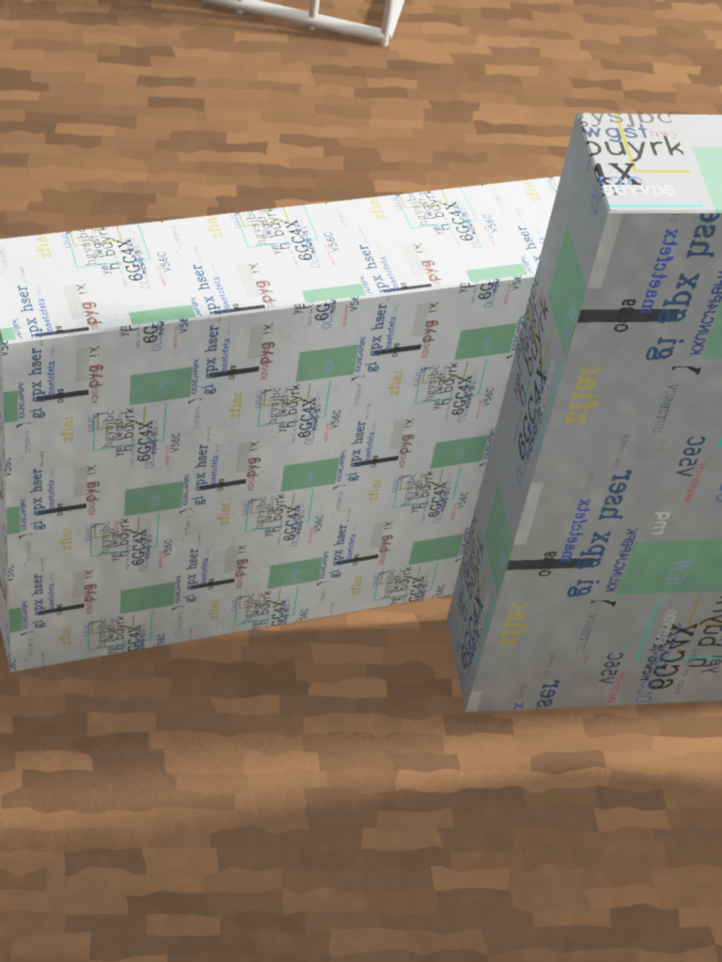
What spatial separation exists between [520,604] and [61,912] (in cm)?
22.3

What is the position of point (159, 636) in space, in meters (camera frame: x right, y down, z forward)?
(-0.089, 0.069, 0.850)

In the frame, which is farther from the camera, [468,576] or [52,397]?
[468,576]

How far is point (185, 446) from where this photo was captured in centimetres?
75.8

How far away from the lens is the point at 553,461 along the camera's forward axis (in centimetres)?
72.7

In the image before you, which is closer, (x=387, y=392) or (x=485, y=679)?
(x=387, y=392)

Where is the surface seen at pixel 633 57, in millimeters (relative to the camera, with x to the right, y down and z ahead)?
(168, -262, 1190)

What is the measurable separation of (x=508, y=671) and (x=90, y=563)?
18.5 centimetres

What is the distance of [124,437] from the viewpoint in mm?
743

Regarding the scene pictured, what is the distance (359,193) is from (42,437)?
0.393m

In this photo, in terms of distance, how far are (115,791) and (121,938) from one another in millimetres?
68

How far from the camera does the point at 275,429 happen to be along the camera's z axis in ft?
2.514

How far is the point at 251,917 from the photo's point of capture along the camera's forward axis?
774mm

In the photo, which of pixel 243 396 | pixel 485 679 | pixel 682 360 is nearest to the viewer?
pixel 682 360

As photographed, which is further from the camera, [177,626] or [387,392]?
[177,626]

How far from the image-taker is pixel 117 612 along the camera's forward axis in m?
0.827

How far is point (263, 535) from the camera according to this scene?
0.816 meters

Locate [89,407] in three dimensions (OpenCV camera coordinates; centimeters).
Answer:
(-10.2, -2.8, 72.4)

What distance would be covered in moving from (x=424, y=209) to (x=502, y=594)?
159 millimetres

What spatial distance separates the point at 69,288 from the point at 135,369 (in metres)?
0.039

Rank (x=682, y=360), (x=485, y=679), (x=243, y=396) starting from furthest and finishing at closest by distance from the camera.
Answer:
(x=485, y=679) → (x=243, y=396) → (x=682, y=360)

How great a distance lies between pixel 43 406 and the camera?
2.349 feet

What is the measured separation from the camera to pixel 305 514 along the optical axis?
32.05 inches
